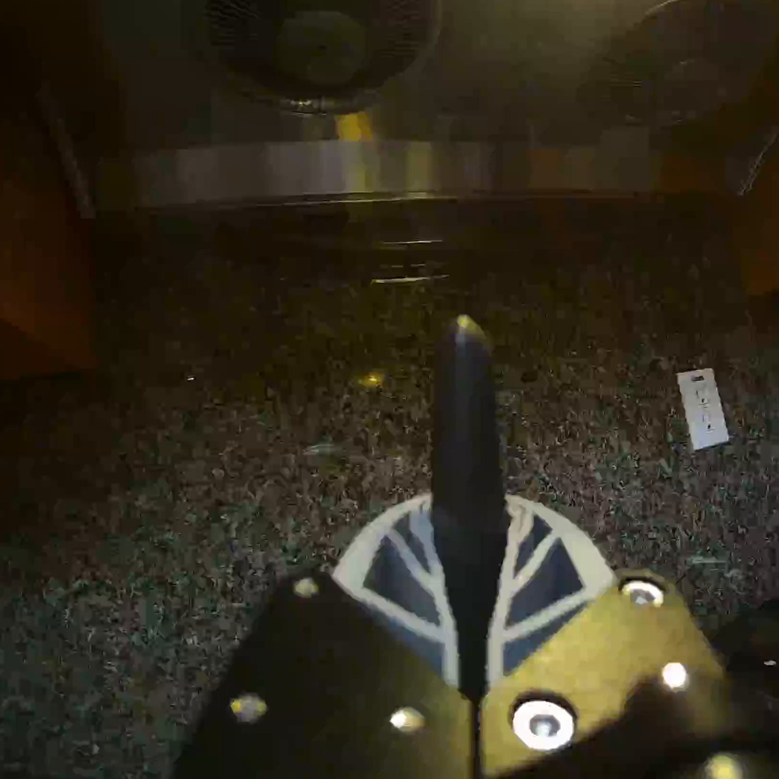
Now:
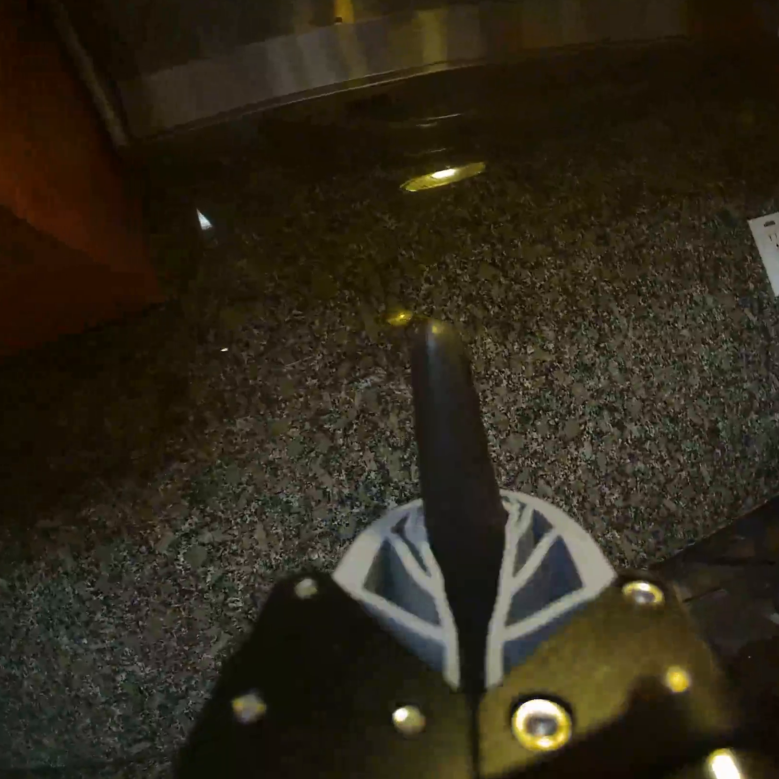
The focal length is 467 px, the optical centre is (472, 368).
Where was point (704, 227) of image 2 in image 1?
[631, 375]
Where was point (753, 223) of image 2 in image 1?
[682, 376]
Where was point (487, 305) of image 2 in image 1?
[404, 423]
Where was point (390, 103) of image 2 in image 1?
[347, 221]
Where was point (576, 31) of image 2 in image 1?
[534, 179]
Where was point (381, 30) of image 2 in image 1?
[347, 154]
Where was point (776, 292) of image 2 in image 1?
[695, 446]
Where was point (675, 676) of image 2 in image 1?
on the gripper
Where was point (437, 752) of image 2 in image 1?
on the gripper
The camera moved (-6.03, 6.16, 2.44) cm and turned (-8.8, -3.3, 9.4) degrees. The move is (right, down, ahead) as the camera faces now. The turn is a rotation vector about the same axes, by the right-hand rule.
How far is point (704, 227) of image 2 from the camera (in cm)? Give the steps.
Same point in image 1: (631, 375)
Lens distortion: too large to triangulate
Estimated depth ≈ 59.6 cm
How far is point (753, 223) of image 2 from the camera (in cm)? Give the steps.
Same point in image 1: (682, 376)
Lens distortion: too large to triangulate
Estimated depth ≈ 61.5 cm
